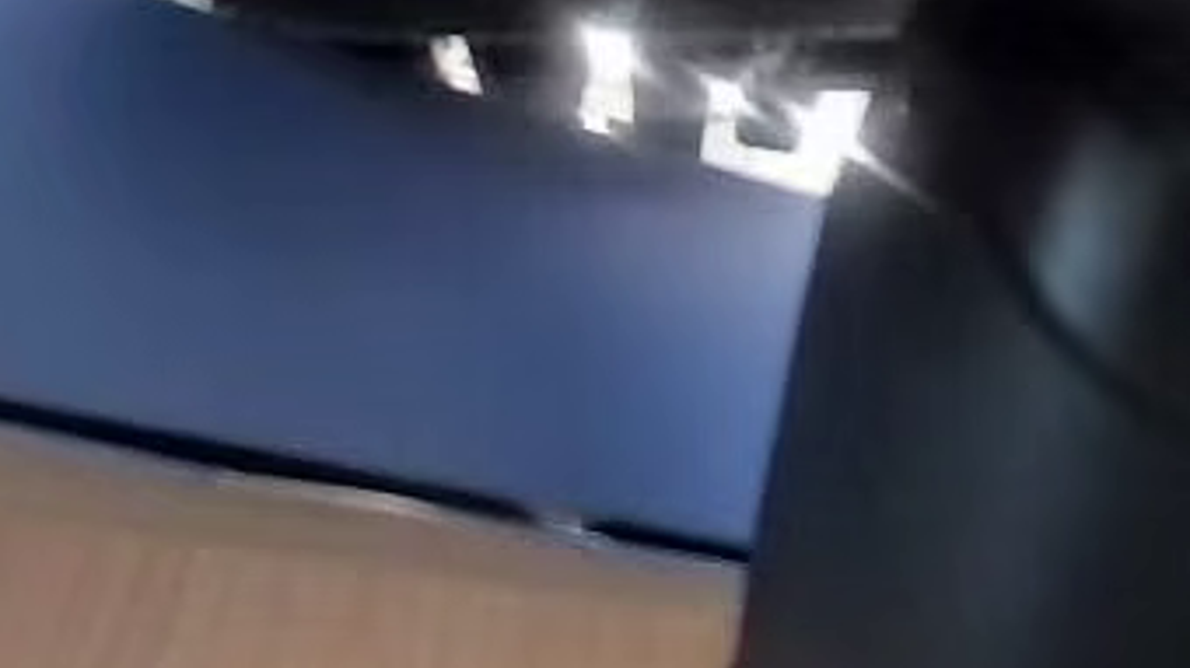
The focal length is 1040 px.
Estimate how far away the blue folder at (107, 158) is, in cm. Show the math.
Physical size ≈ 2.6 cm
Edge pixels: (28, 417), (155, 2)
Size in pixels = √((155 − 28)² + (417 − 2)²) = 434 px
Depth = focal length × physical size / size in pixels = 1040 × 2.6 / 434 = 6.2 cm
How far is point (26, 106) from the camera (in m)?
0.060
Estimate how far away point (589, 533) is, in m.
0.066
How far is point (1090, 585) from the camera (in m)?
0.049
